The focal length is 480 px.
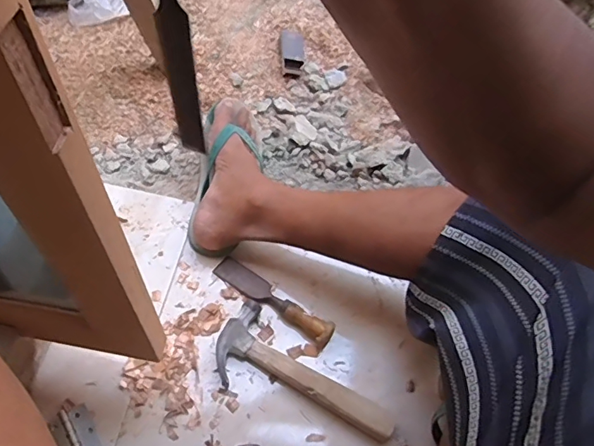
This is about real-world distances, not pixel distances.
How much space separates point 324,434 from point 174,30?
0.547 m

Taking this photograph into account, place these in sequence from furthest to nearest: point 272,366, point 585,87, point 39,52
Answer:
1. point 272,366
2. point 585,87
3. point 39,52

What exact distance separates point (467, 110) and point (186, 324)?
0.513m

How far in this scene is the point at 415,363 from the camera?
69.7 cm

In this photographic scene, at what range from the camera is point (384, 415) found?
2.065ft

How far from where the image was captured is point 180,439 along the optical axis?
58.8cm

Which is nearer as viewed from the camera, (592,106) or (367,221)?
(592,106)

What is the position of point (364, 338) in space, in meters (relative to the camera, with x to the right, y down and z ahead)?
(0.094, 0.169, 0.710)

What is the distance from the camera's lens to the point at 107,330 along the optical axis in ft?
1.629

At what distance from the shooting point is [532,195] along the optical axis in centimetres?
31.3

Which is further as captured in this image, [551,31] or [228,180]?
[228,180]

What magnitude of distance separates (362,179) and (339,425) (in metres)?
0.385

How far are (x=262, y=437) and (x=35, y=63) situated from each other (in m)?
0.519

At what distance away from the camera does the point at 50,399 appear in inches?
22.96

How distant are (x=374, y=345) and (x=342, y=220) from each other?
19.7 cm

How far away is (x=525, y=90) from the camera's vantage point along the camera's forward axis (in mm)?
265

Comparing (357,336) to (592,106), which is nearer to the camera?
(592,106)

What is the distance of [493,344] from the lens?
0.536 m

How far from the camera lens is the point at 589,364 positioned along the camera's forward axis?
487mm

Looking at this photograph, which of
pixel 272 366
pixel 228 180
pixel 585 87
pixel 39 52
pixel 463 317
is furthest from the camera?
pixel 228 180

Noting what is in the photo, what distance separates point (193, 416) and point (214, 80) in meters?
0.630

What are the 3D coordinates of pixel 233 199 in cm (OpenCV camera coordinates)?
(-9.3, -3.2, 69.0)

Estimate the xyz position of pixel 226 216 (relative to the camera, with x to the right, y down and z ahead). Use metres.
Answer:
(-0.103, -0.009, 0.687)
